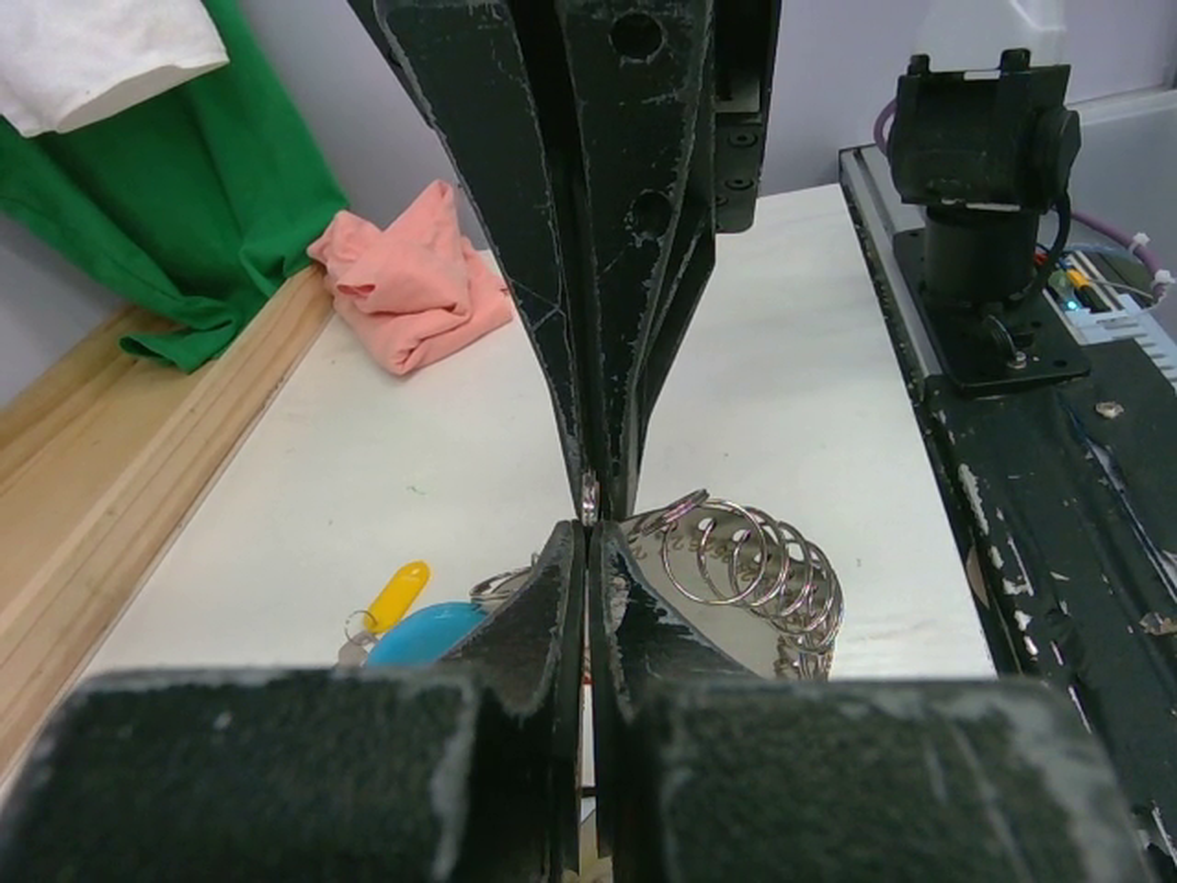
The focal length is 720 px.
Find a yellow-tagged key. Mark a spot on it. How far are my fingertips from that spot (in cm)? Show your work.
Where the fingertips would meet: at (588, 533), depth ≈ 14.9 cm
Yellow-tagged key: at (407, 584), depth ≈ 39.5 cm
Forward = object depth - fingertip depth = 39.5 - 14.9 = 24.6 cm
Right of the fingertips ≈ -10.4 cm
Down from the fingertips ≈ 6.0 cm
Straight-line distance = sqrt(forward^2 + right^2 + down^2) = sqrt(24.6^2 + (-10.4)^2 + 6.0^2) = 27.4 cm
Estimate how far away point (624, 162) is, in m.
0.117
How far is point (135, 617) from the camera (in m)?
0.434
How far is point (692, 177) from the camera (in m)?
0.145
